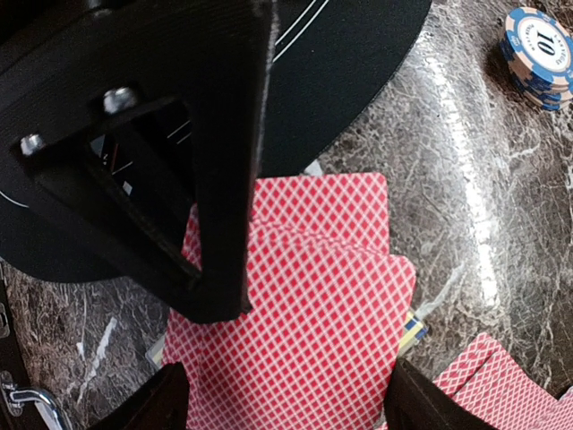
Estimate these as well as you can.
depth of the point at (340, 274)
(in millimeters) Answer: 87 mm.
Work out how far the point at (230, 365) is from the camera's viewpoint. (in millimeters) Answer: 94 mm.
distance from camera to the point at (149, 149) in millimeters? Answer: 97 mm.
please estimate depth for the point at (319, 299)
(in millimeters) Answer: 87 mm.
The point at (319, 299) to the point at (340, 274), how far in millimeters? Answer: 10 mm.
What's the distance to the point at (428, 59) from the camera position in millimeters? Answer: 110 mm.
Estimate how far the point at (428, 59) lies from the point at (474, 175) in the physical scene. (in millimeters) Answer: 53 mm.
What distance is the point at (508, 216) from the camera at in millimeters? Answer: 101 mm.
